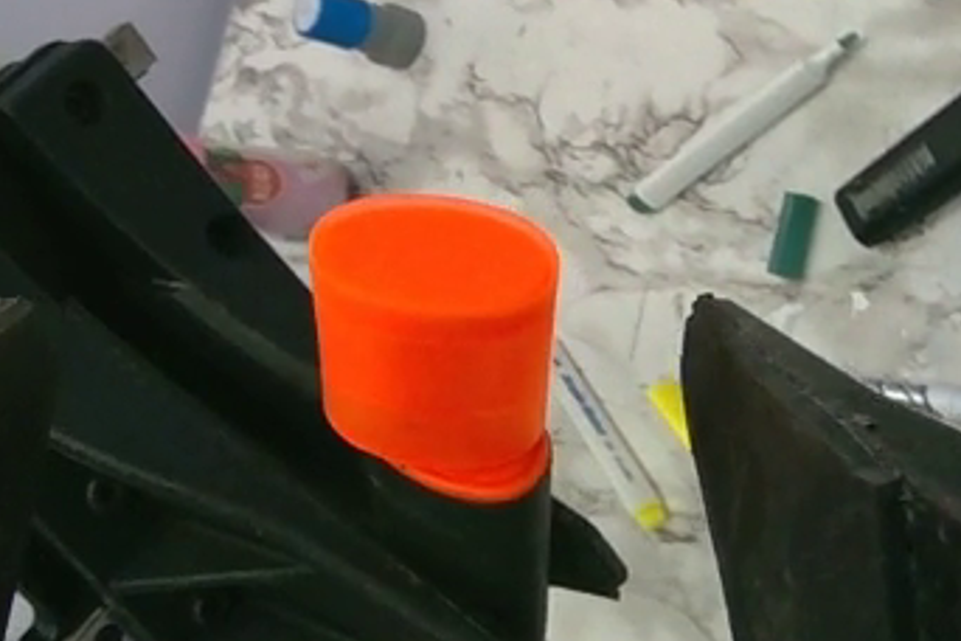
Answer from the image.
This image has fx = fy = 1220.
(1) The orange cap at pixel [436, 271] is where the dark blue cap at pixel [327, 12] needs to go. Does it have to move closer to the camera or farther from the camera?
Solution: Closer.
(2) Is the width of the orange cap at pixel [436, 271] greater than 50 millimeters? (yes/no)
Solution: No.
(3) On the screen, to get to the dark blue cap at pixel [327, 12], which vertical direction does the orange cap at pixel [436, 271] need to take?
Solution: Up.
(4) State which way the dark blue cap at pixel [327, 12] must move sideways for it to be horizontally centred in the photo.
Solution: Right.
